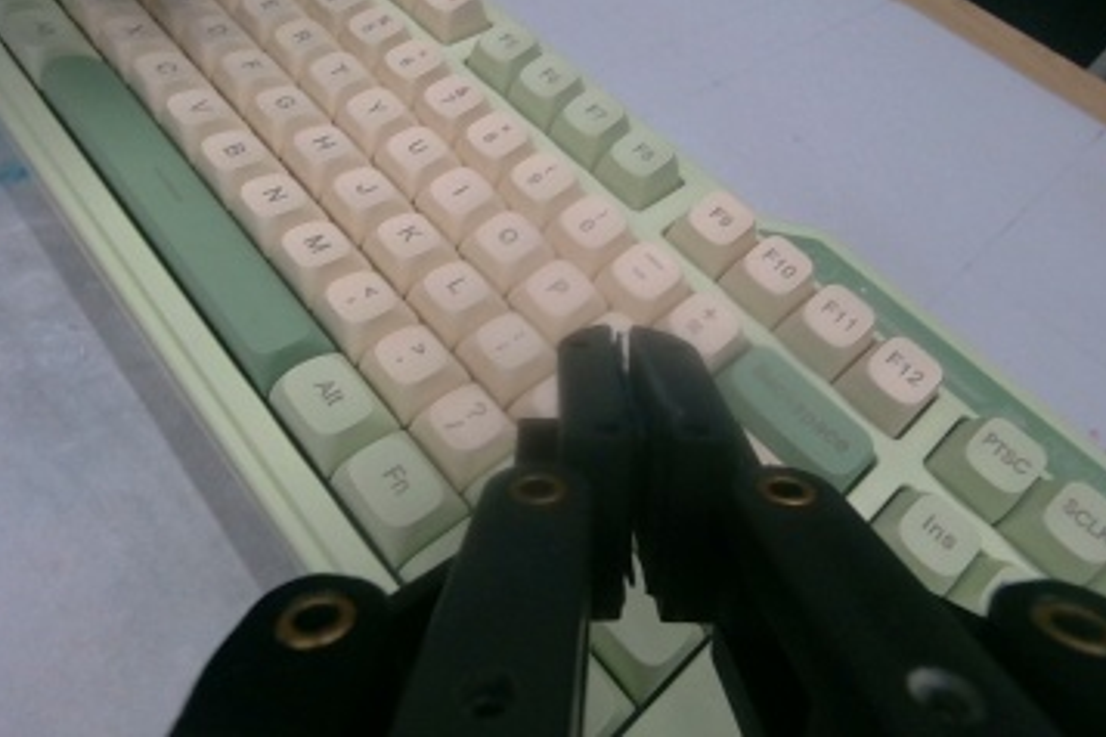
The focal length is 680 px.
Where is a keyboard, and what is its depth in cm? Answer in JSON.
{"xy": [367, 199], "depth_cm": 16.3}
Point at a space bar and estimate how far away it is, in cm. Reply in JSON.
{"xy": [264, 326], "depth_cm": 14.1}
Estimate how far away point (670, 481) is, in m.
0.075
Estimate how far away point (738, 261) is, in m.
0.166
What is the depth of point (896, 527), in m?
0.134
